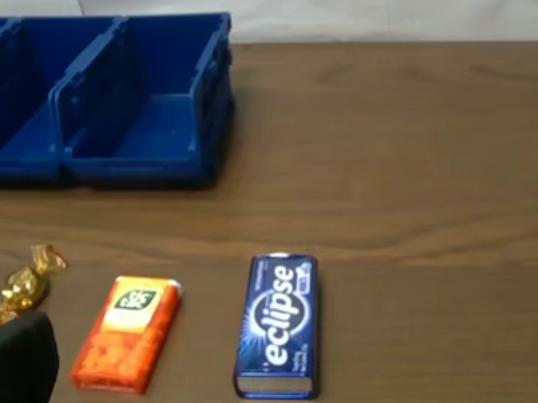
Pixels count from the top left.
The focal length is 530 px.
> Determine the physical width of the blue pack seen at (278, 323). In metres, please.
Roughly 0.039 m.
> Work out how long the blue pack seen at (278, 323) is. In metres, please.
Roughly 0.079 m.
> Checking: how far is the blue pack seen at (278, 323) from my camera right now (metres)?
Roughly 0.267 m.
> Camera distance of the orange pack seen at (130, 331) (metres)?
Roughly 0.276 m.
